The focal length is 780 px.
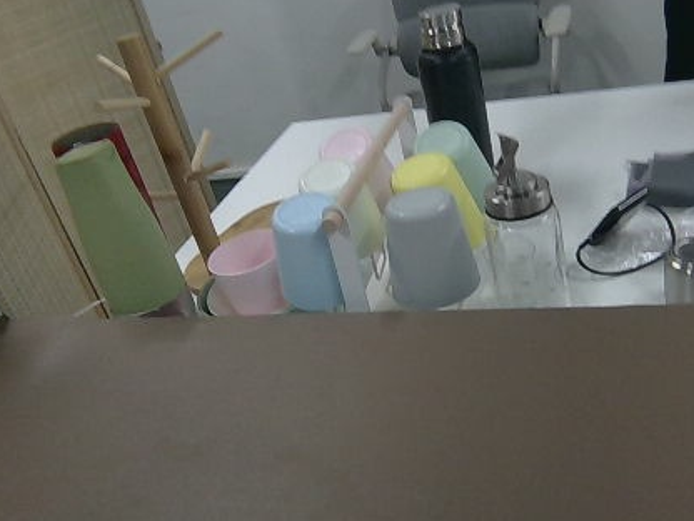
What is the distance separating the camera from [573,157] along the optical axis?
96.7 cm

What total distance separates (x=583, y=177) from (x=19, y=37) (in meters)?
1.154

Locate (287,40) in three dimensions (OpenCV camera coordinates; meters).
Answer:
(-0.190, -0.711, 2.546)

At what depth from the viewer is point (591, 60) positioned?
7.530 ft

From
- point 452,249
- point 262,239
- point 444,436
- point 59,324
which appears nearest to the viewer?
point 444,436

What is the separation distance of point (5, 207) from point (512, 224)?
1157mm

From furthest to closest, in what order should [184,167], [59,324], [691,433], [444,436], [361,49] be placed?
[361,49]
[184,167]
[59,324]
[444,436]
[691,433]

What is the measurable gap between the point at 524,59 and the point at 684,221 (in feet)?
4.770

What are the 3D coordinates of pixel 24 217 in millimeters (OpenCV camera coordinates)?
(-605, -80, 1523)

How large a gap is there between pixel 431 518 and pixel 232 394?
0.189 m

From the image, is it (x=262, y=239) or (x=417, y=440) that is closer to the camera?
(x=417, y=440)

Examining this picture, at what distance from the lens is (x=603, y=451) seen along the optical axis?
42.3 centimetres

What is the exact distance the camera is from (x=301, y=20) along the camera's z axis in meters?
2.499

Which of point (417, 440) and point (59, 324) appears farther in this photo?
point (59, 324)

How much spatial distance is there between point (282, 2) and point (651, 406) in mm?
2263

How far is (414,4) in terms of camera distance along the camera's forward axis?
2.211 m

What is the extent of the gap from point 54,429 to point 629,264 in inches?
20.50

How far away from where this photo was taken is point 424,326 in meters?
0.560

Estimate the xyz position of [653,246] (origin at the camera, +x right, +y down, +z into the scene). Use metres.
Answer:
(0.304, -0.014, 0.748)

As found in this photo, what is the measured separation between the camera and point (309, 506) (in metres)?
0.445

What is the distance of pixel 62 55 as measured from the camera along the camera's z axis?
1.631 metres

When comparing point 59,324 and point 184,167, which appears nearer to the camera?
point 59,324

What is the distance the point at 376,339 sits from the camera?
1.847ft
